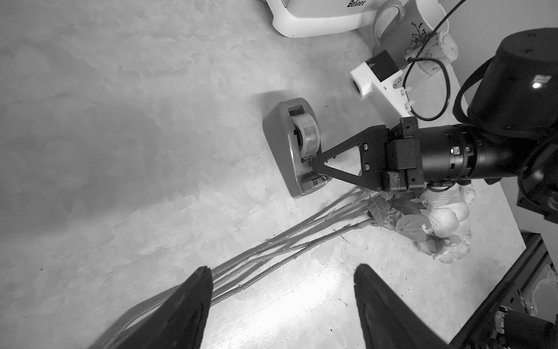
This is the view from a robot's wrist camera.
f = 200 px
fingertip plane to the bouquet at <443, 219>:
16.8 centimeters
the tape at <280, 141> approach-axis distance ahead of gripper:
17.2 centimeters
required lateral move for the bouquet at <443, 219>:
Right
